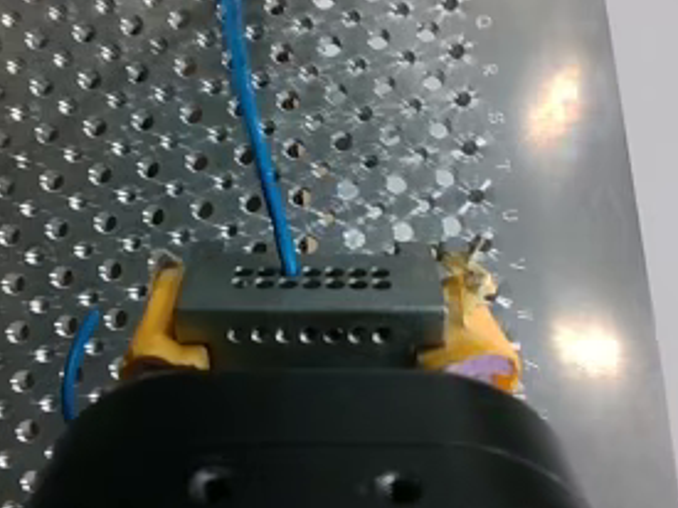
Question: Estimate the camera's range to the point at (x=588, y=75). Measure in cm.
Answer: 31 centimeters, roughly.

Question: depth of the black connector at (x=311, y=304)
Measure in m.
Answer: About 0.12 meters from the camera.

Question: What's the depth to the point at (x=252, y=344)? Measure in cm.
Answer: The camera is 12 centimeters from the point at (x=252, y=344).

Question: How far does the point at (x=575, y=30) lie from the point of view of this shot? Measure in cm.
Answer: About 31 centimeters.

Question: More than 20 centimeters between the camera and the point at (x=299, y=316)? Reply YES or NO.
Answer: NO

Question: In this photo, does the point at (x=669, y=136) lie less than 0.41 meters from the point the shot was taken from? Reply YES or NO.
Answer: YES

